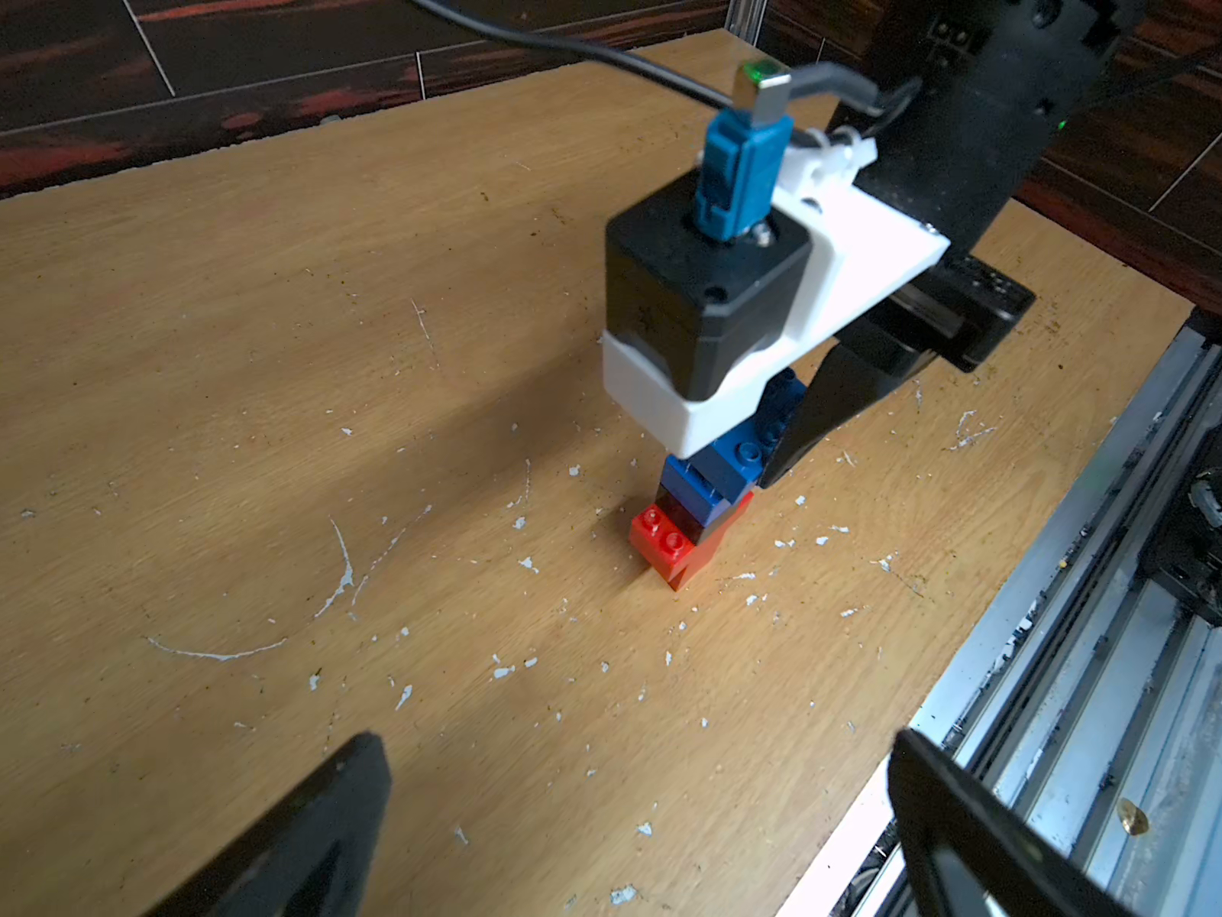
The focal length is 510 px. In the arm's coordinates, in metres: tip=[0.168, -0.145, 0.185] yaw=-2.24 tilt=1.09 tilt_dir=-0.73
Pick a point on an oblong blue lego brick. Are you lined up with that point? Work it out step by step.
Oblong blue lego brick: pixel (696, 494)
Going straight down, the gripper lands at: (576, 812)
Offset right in the picture ≈ 0.044 m
Offset up in the picture ≈ 0.109 m
Picture right, in the arm's axes = (cos(yaw), sin(yaw)) = (cos(-2.24), sin(-2.24)) = (-0.620, -0.784)
Picture up, in the arm's axes = (-sin(yaw), cos(yaw)) = (0.784, -0.620)
Move = offset right × picture right + offset up × picture up = 0.044 × (-0.620, -0.784) + 0.109 × (0.784, -0.620) = (0.058, -0.102) m
New position = tip + move = (0.168, -0.145) + (0.058, -0.102) = (0.226, -0.247) m
Length of the move = √(0.058² + (-0.102)²) = 0.117 m
Lined up (within 0.02 m)? 0.117 ≥ 0.02, so no
